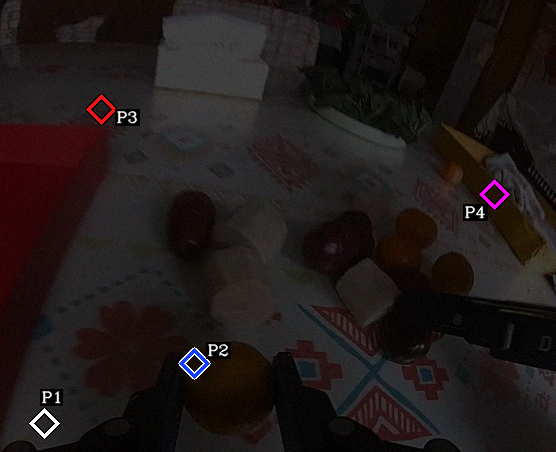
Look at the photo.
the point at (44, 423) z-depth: 9.4 cm.
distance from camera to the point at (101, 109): 30.8 cm.
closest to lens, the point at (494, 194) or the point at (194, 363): The point at (194, 363).
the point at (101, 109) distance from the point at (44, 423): 31.0 cm.
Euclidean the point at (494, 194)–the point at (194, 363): 45.9 cm.
